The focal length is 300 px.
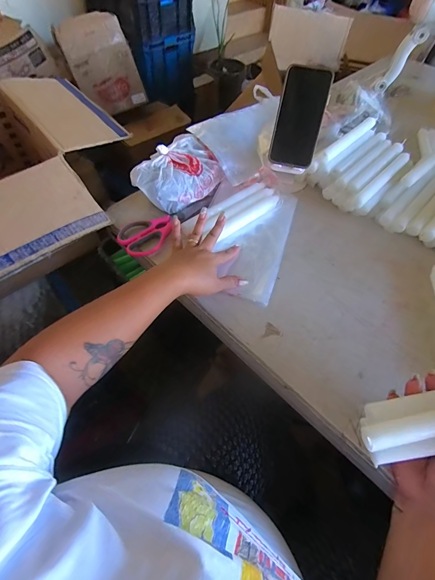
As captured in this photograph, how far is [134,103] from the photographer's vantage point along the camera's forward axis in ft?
4.646

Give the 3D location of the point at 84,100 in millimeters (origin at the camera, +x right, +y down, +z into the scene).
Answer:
(-304, -430, 678)

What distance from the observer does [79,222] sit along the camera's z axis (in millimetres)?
488

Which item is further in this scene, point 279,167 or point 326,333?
point 279,167

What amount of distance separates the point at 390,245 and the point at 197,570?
1.765ft

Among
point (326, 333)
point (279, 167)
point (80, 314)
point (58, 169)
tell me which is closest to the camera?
point (80, 314)

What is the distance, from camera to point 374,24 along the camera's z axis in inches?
47.19

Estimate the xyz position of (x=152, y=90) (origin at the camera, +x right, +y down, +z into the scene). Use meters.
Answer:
(-0.375, -1.148, 1.718)

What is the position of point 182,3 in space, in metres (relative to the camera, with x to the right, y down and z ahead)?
(-0.183, -1.494, 1.553)

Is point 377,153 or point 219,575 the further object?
point 377,153

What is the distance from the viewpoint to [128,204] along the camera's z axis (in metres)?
0.582

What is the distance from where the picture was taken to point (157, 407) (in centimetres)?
107.7

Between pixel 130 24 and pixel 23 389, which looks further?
pixel 130 24

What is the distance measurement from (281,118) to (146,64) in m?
1.472

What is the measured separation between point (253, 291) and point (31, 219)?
1.225ft

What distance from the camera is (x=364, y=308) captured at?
0.462m

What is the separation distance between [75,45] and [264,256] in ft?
4.684

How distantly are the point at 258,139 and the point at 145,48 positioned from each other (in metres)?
1.393

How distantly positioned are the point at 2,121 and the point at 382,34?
1429mm

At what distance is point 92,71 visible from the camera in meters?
1.328

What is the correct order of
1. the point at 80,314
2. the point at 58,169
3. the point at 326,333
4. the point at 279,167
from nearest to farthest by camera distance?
1. the point at 80,314
2. the point at 326,333
3. the point at 58,169
4. the point at 279,167

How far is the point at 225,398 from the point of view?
1.806ft

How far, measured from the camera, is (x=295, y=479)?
82.2cm
